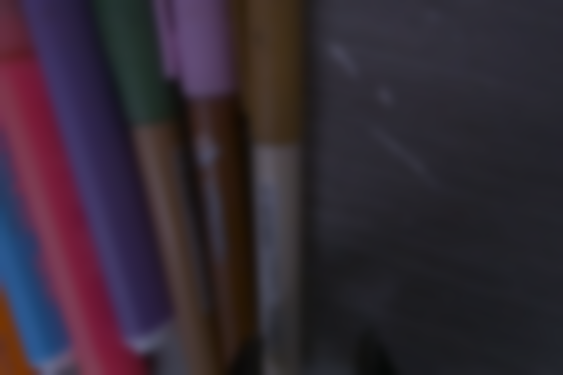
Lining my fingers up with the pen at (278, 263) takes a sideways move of 0.8 centimeters left.
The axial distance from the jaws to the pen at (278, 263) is 1.2 centimeters.
